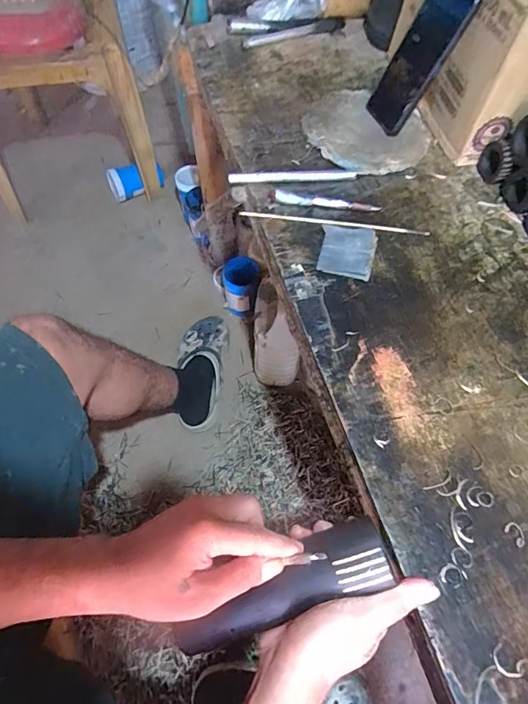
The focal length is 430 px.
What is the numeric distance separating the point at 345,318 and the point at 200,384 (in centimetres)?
51.8

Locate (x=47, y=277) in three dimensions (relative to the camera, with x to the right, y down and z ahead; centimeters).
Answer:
(-57.2, -19.9, 112.8)

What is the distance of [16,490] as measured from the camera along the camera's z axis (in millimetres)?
458

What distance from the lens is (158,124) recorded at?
1472 mm

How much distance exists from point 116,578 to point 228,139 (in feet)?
1.784

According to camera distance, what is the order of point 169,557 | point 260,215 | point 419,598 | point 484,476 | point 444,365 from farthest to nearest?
1. point 260,215
2. point 444,365
3. point 484,476
4. point 419,598
5. point 169,557

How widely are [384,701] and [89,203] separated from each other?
131.8 cm

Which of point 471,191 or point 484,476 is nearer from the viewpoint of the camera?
point 484,476

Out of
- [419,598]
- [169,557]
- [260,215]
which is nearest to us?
[169,557]

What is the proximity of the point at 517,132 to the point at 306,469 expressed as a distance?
2.132 feet

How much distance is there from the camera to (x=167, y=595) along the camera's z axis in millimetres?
286

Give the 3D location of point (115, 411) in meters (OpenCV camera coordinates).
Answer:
(-0.224, 0.090, 0.641)

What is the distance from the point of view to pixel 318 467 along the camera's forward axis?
85.7cm

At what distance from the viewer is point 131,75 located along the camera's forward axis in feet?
3.388

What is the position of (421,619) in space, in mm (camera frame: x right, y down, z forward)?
(120, 203, 324)

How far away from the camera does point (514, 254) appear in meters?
0.511

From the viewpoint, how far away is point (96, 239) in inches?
46.27

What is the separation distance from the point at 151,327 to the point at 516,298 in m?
0.824

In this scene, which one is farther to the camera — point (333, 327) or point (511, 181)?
point (511, 181)

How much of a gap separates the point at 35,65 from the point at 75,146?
1.641ft

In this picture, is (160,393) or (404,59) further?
(160,393)

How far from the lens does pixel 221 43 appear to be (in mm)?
696

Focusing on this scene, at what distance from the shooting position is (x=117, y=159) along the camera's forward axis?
4.422 ft
